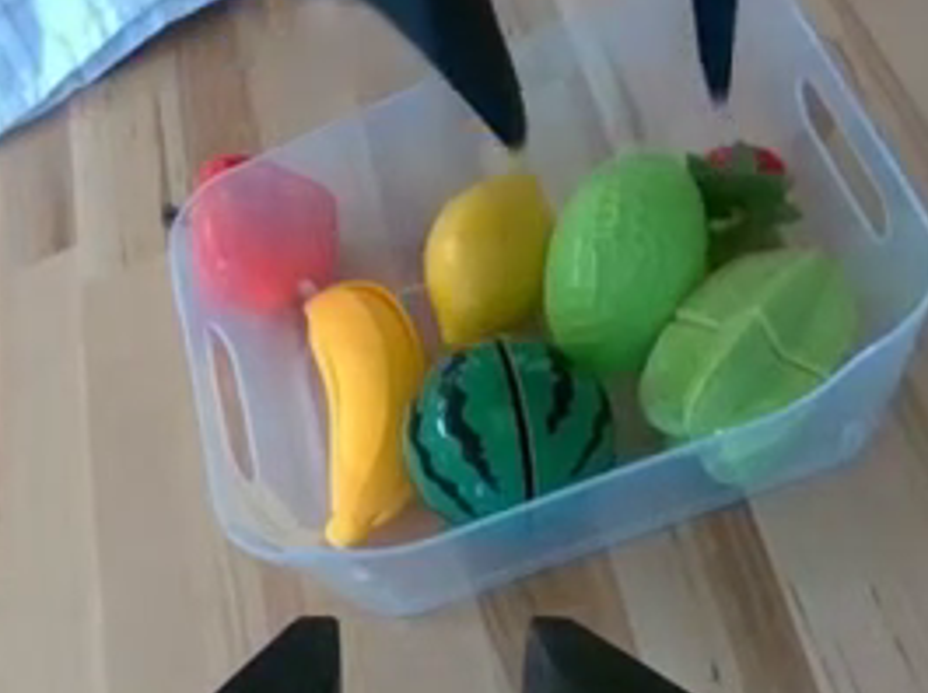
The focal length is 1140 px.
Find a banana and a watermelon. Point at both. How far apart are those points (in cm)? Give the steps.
Banana: pixel (365, 348), depth ≈ 35.8 cm
Watermelon: pixel (506, 439), depth ≈ 32.6 cm
Offset in the image plane ≈ 5.0 cm
Depth offset = 35.8 - 32.6 = 3.2 cm
Total distance = sqrt(offset in the image plane^2 + depth offset^2) = sqrt(5.0^2 + 3.2^2) = 5.9 cm
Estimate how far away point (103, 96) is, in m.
0.531
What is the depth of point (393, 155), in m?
0.435
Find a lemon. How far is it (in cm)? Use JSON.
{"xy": [492, 225], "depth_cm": 35.9}
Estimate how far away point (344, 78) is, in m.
0.482
